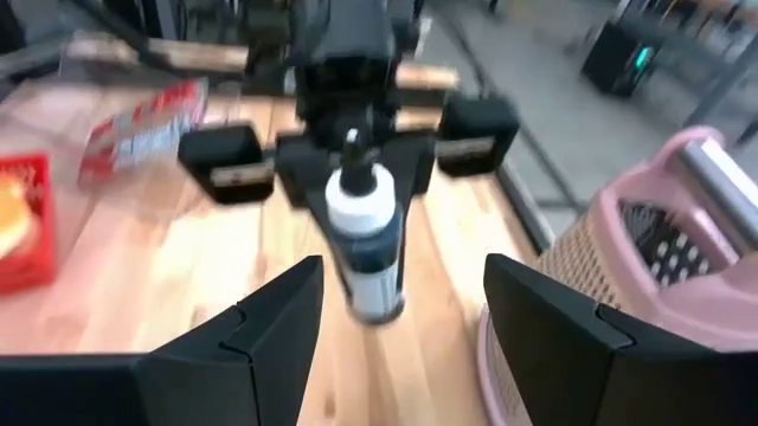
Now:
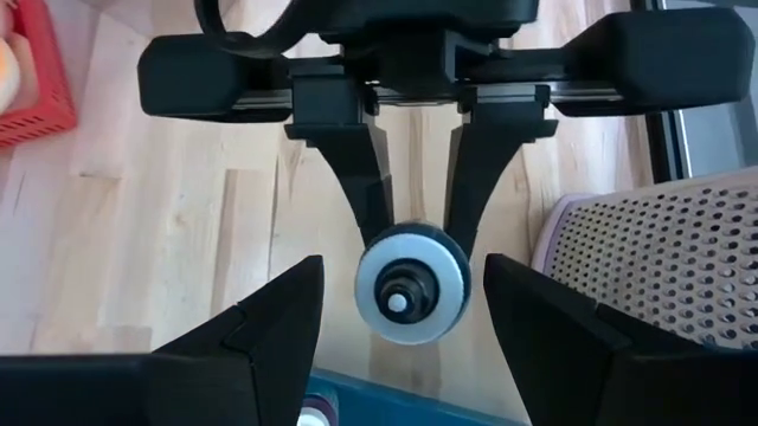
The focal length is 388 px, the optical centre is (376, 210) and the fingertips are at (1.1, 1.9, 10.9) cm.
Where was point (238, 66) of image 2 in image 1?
[246, 137]
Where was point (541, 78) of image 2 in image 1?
[425, 135]
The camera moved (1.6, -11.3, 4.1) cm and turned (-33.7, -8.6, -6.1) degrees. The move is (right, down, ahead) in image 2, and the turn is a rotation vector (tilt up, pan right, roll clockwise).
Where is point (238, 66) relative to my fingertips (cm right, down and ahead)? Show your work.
In image 1: (246, 137)
Lens distortion: small
With the camera's turn undone = (246, 137) rotated by (33.7, 8.6, 6.1) degrees = (300, -175)
Parallax in y = -175 - 66 = -241 px
Pixels from centre = -175 - 210 = -385 px
Depth = (focal length × move down - pixels from centre × move ahead) / parallax = (388 × (-11.3) - (-385) × 4.1) / (-241) = (-4384.4 - (-1578.5)) / (-241) = -2805.9 / (-241) = 11.6 cm
Right of the camera = (x - centre x) × depth / focal length = (238 - 376) × 11.6 / 388 = -4.1 cm
Down from the camera = (y - centre y) × depth / focal length = (66 - 210) × 11.6 / 388 = -4.3 cm
Offset = (right, down, depth) - fingertips = (-4.1, -4.3, 11.6) - (1.1, 1.9, 10.9) = (-5.2, -6.2, 0.7) cm
Would closing now pinch that exact spot? no
